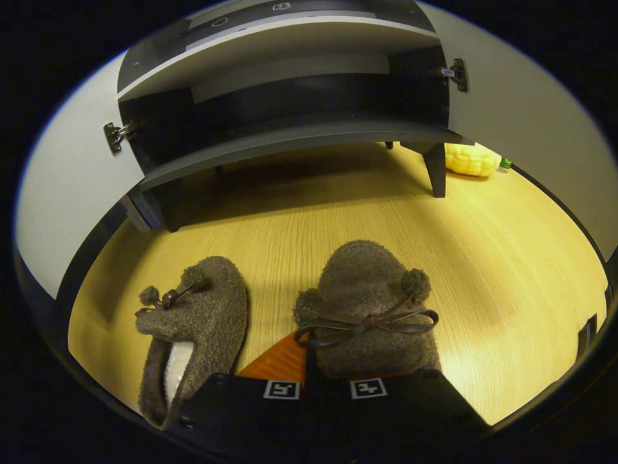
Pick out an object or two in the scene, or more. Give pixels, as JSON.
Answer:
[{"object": "wooden floor", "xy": [507, 257]}]

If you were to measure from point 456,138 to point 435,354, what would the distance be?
0.903 feet

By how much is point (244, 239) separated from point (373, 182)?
253 mm

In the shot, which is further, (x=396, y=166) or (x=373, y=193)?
(x=396, y=166)

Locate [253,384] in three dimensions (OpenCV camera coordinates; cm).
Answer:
(-2.5, 7.2, 6.1)

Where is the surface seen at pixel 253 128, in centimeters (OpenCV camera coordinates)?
(-11.3, -23.2, 34.9)

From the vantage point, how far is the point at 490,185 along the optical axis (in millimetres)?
306

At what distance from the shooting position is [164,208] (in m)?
0.323

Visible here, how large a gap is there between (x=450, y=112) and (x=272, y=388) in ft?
1.122

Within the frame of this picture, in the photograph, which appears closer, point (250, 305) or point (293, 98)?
point (250, 305)

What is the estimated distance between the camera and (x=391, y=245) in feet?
0.771

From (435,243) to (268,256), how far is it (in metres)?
0.214

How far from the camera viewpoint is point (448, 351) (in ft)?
0.400

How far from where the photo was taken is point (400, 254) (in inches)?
8.73

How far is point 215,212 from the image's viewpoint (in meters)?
0.363

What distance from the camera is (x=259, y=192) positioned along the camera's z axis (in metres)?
0.395

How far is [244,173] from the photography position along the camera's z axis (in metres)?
0.490

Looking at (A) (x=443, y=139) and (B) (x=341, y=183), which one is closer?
(A) (x=443, y=139)
